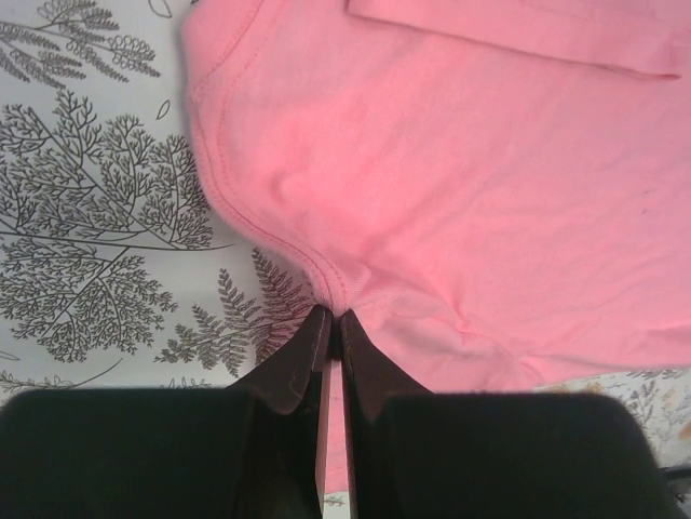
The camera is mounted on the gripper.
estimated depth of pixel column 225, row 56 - 140 millimeters
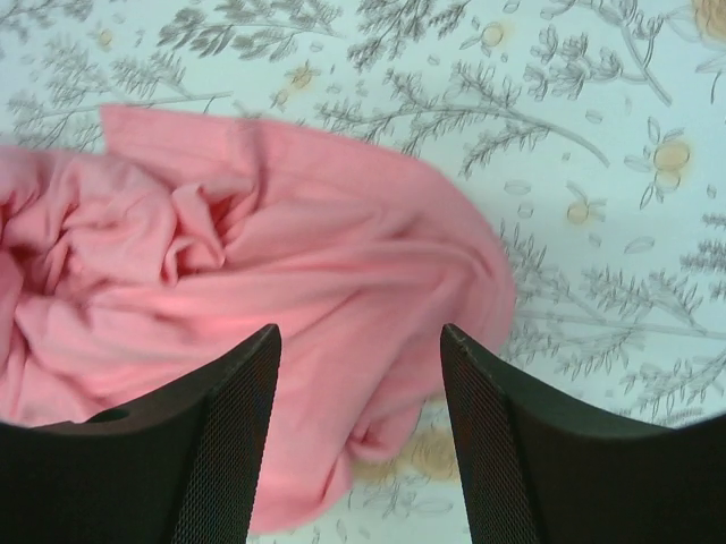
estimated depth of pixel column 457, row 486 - 233 millimeters
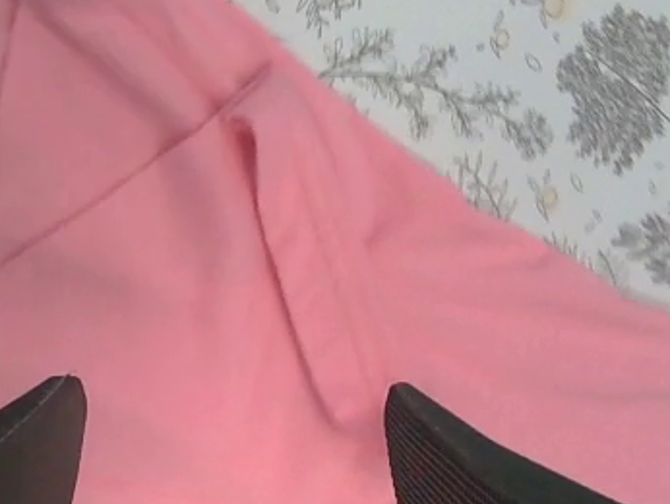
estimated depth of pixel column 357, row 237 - 270 millimeters
